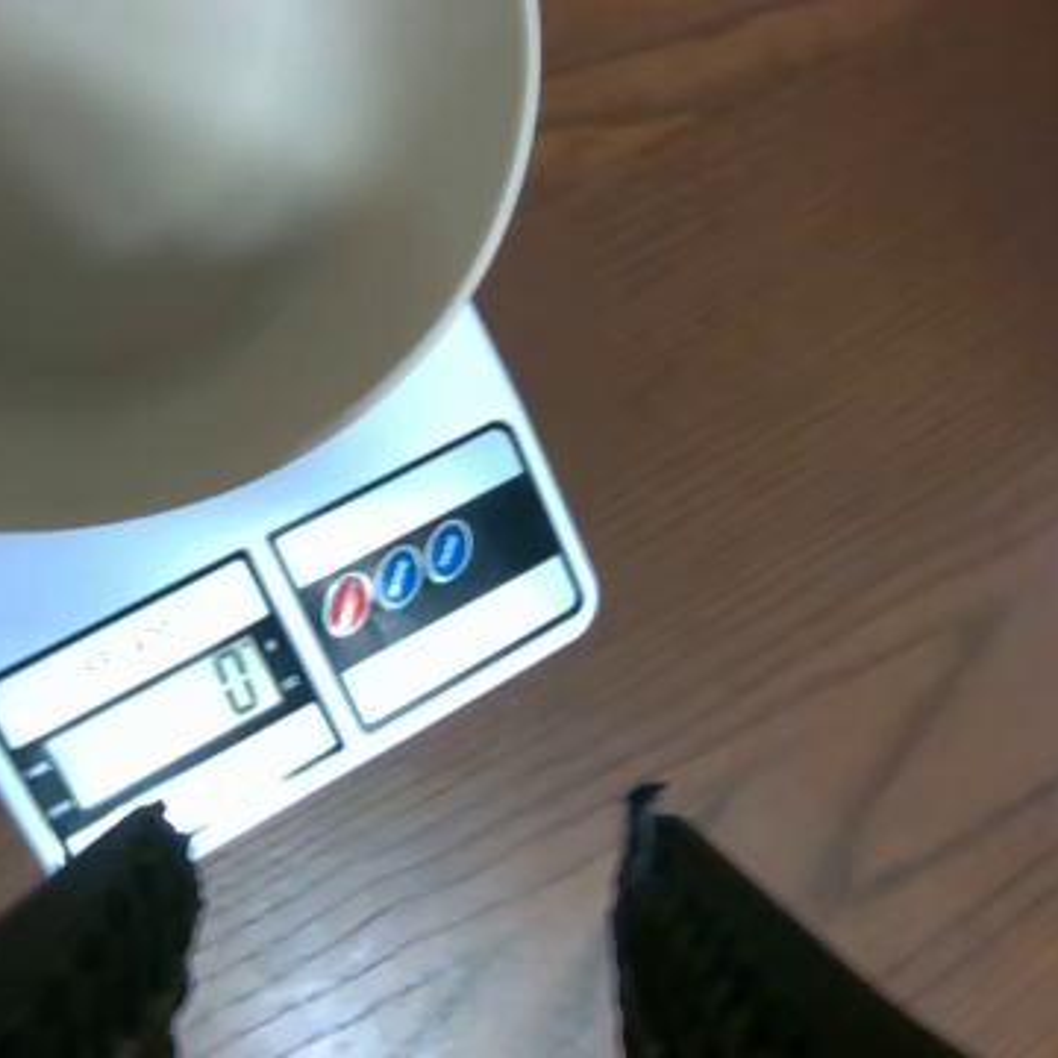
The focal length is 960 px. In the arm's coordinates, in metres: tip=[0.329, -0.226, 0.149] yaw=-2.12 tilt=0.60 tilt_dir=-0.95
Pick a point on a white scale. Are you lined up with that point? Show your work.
White scale: at (186, 656)
Going straight down, the gripper lands at: (258, 720)
Error right in the picture ≈ -0.017 m
Error up in the picture ≈ 0.016 m
Picture right, in the arm's axes = (cos(yaw), sin(yaw)) = (cos(-2.12), sin(-2.12)) = (-0.522, -0.853)
Picture up, in the arm's axes = (-sin(yaw), cos(yaw)) = (0.853, -0.522)
Move = error right · picture right + error up · picture up = -0.017 · (-0.522, -0.853) + 0.016 · (0.853, -0.522) = (0.023, 0.006) m
Goal = tip + move = (0.329, -0.226) + (0.023, 0.006) = (0.352, -0.220) m
Distance to move = √(0.023² + 0.006²) = 0.024 m
Lined up (within 0.02 m)? 0.024 ≥ 0.02, so no
